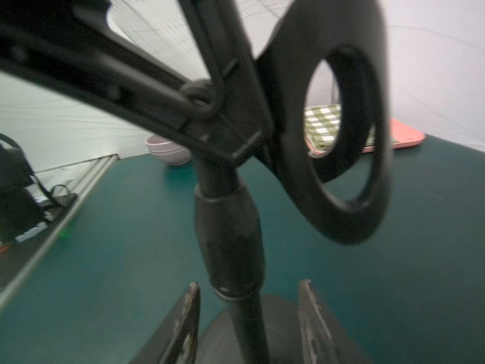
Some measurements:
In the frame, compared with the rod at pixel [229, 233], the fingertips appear lower.
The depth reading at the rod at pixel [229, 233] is 3 in.
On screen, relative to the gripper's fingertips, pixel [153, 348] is lower.
